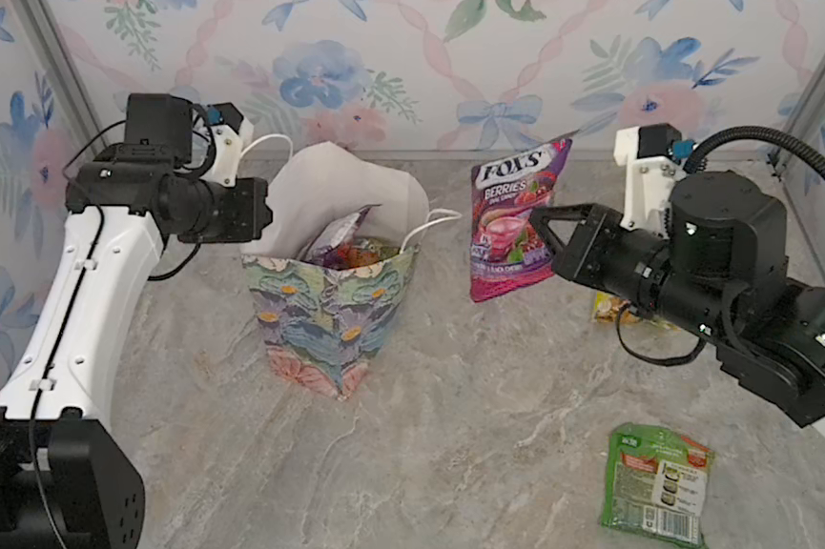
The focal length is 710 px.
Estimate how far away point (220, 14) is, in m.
1.06
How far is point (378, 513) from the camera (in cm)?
85.8
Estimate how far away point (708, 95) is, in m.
1.18
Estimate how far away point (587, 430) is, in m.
0.92
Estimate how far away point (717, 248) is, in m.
0.47
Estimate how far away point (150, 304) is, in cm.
104.1
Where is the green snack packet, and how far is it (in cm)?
(658, 480), 87.4 cm
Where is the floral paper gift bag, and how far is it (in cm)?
(328, 323), 82.5 cm
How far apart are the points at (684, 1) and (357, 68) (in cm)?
50.0
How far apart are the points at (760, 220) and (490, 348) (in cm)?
58.4
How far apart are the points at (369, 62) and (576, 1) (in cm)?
32.8
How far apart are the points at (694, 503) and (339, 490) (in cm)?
42.8
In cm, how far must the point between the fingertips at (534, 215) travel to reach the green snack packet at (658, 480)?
42.8
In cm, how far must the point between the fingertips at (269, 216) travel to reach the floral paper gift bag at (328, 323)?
14.3
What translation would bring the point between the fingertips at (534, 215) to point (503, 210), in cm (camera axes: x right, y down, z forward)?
-2.4, -0.6, 3.7
